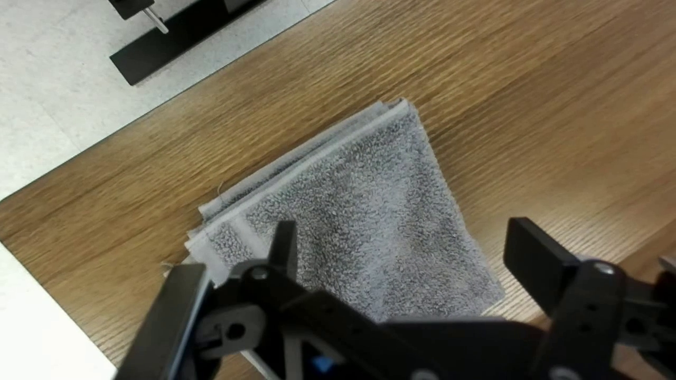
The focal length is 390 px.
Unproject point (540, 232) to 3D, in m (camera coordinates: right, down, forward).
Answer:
(0.075, 0.015, 0.143)

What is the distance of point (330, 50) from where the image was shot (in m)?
0.25

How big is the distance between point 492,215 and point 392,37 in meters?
0.15

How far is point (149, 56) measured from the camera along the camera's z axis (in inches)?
35.57

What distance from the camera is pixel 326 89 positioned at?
0.820ft

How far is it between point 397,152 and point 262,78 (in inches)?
3.80

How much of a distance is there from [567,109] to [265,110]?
21.6 cm

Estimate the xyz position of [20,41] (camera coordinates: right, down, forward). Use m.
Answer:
(-0.741, -0.350, 0.904)

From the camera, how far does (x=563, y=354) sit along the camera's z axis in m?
0.07

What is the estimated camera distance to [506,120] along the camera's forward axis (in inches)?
10.86

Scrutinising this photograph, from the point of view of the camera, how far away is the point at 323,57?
0.808ft

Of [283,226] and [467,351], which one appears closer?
[467,351]

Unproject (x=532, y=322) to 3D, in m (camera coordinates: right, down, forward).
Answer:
(0.156, 0.106, 0.312)

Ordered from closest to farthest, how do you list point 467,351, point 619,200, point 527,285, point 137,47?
1. point 467,351
2. point 527,285
3. point 619,200
4. point 137,47

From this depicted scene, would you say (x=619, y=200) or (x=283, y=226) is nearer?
(x=283, y=226)

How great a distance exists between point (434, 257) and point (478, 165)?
0.07 meters

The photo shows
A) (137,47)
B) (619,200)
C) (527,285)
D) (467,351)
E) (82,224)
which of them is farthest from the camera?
(137,47)

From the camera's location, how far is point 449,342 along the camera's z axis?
88 mm

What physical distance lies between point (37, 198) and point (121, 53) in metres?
0.81

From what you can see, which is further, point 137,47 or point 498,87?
point 137,47

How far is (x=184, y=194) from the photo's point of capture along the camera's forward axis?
24.7 centimetres

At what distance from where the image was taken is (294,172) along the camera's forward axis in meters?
0.24

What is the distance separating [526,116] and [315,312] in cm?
24.9
